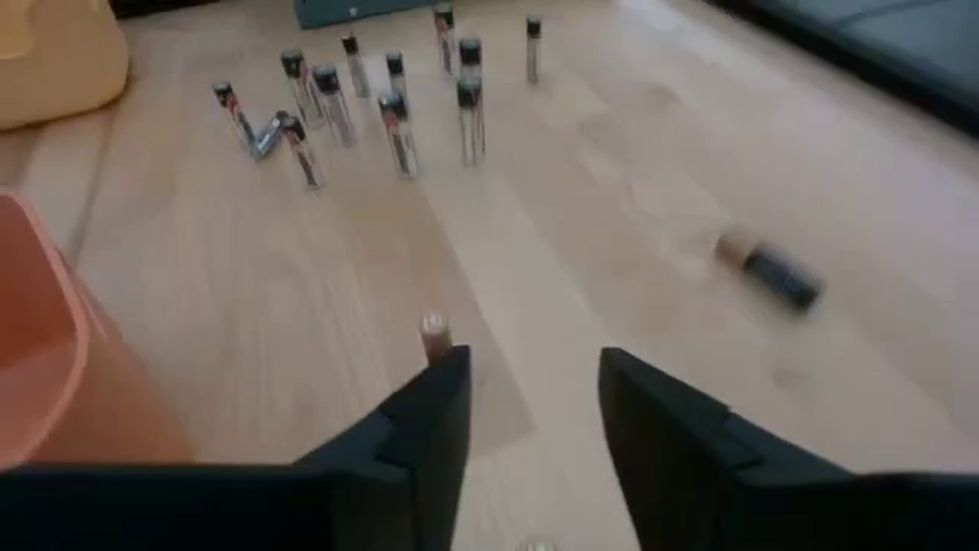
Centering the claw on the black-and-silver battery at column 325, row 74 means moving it 11 cm left and 7 cm up.
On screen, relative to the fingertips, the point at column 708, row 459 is lower.
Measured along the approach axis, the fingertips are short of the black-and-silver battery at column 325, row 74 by 22 cm.
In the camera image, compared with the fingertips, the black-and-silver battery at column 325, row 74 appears higher.
